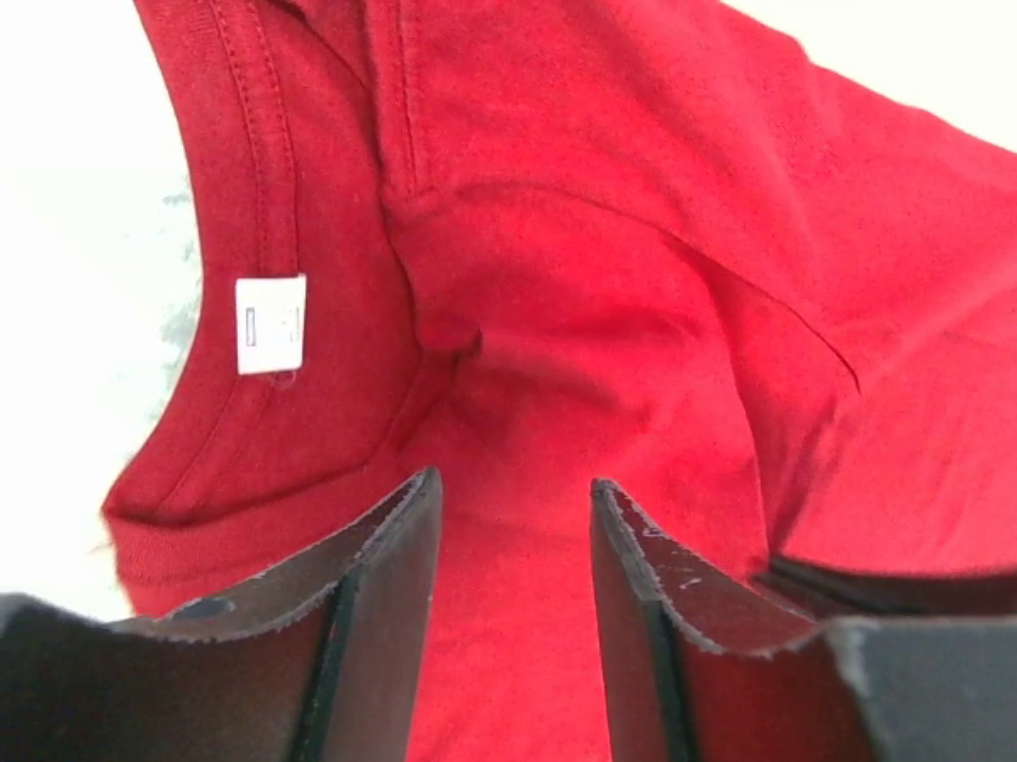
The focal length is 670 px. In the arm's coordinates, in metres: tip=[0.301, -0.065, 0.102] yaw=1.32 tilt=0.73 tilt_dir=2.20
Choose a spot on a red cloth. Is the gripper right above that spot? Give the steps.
Red cloth: pixel (646, 255)
Going straight down, the gripper lands at: (398, 389)
Offset right in the picture: about 0.093 m
Offset up in the picture: about 0.039 m
Picture right, in the arm's axes = (cos(yaw), sin(yaw)) = (cos(1.32), sin(1.32)) = (0.248, 0.969)
Picture up, in the arm's axes = (-sin(yaw), cos(yaw)) = (-0.969, 0.248)
Move = offset right * picture right + offset up * picture up = 0.093 * (0.248, 0.969) + 0.039 * (-0.969, 0.248) = (-0.015, 0.100) m
Goal = tip + move = (0.301, -0.065) + (-0.015, 0.100) = (0.286, 0.035) m
Distance to move = sqrt((-0.015)^2 + 0.100^2) = 0.101 m
Lined up (within 0.02 m)? 0.101 >= 0.02, so no
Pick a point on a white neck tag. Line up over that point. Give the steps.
White neck tag: pixel (269, 324)
Going straight down, the gripper lands at: (398, 389)
Offset right in the picture: about -0.039 m
Offset up in the picture: about 0.026 m
Picture right, in the arm's axes = (cos(yaw), sin(yaw)) = (cos(1.32), sin(1.32)) = (0.248, 0.969)
Picture up, in the arm's axes = (-sin(yaw), cos(yaw)) = (-0.969, 0.248)
Move = offset right * picture right + offset up * picture up = -0.039 * (0.248, 0.969) + 0.026 * (-0.969, 0.248) = (-0.035, -0.031) m
Goal = tip + move = (0.301, -0.065) + (-0.035, -0.031) = (0.266, -0.096) m
Distance to move = sqrt((-0.035)^2 + (-0.031)^2) = 0.047 m
Lined up before moving (within 0.02 m)? 0.047 >= 0.02, so no
